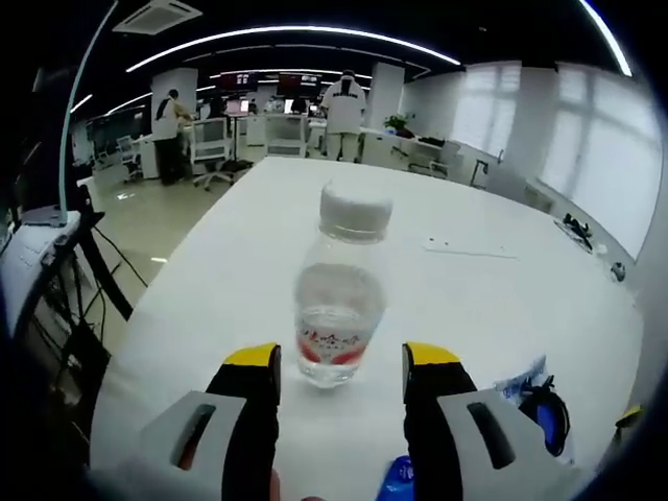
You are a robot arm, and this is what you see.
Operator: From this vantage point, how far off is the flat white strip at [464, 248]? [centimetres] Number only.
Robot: 42.2
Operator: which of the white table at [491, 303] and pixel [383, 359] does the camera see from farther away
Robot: white table at [491, 303]
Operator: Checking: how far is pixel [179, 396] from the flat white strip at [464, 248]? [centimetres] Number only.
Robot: 53.0
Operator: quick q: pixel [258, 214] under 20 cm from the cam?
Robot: no
